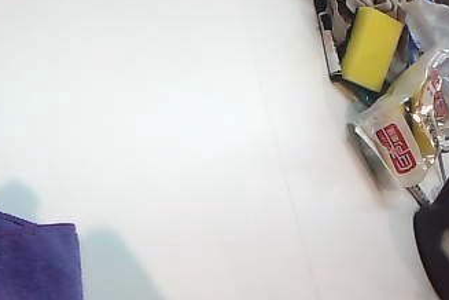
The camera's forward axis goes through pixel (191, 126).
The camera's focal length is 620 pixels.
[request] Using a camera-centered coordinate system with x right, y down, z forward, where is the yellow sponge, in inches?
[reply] (10.2, -5.2, 34.3)
